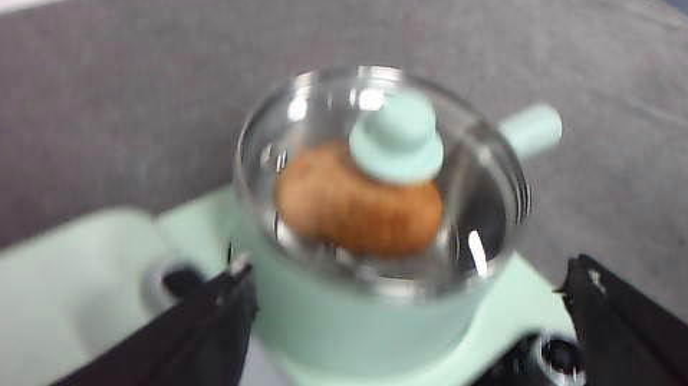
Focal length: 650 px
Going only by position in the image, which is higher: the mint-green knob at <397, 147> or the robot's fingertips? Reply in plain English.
In the image, the mint-green knob at <397, 147> appears higher than the robot's fingertips.
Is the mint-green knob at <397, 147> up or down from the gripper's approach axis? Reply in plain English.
Move the gripper down.
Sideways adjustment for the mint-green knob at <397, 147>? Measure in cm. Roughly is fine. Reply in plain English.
Looks like 1 cm to the left.
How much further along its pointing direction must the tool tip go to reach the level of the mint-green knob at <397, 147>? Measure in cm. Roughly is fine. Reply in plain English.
19 cm from the fingertips.
